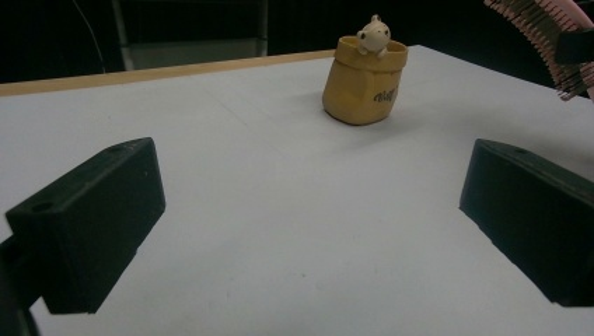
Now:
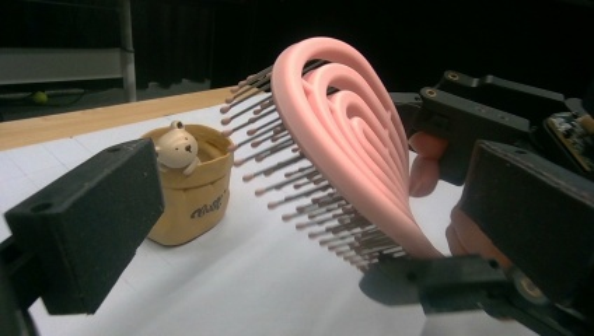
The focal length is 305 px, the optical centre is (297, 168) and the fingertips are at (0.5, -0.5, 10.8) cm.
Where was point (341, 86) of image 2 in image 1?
out of view
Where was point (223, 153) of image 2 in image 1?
[403, 48]
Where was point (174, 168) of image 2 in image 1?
[371, 51]
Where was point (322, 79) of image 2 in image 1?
out of view
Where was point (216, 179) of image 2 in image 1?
[395, 71]
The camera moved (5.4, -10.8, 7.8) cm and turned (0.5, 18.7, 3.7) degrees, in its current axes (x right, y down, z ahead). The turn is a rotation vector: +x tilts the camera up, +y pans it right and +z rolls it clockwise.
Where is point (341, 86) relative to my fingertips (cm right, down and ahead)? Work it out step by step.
In image 1: out of view, so can't triangulate
Depth: about 10.3 cm
Right of the camera = (x - centre x) * depth / focal length = (341 - 297) * 10.3 / 305 = 1.5 cm
Down from the camera = (y - centre y) * depth / focal length = (86 - 168) * 10.3 / 305 = -2.8 cm
Offset = (right, down, depth) - fingertips = (1.5, -2.8, 10.3) - (0.5, -0.5, 10.8) = (1.0, -2.3, -0.5) cm
Between the fingers? no
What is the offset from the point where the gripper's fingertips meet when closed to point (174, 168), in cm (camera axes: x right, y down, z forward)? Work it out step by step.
In image 1: (371, 51)
Lens distortion: small
Corrected for the turn = (371, 51) rotated by (-0.5, -18.7, -3.7) degrees = (263, 55)
Shift in y = 55 - 168 = -113 px
Pixels from centre = 55 - 168 = -113 px
Depth = (focal length * move down - pixels from centre * move ahead) / shift = (305 * (-10.8) - (-113) * 7.8) / (-113) = (-3294 - (-881.4)) / (-113) = -2412.6 / (-113) = 21.4 cm
Right of the camera = (x - centre x) * depth / focal length = (174 - 297) * 21.4 / 305 = -8.6 cm
Down from the camera = (y - centre y) * depth / focal length = (168 - 168) * 21.4 / 305 = 0.0 cm
Offset = (right, down, depth) - fingertips = (-8.6, 0.0, 21.4) - (0.5, -0.5, 10.8) = (-9.1, 0.5, 10.6) cm
Between the fingers? no
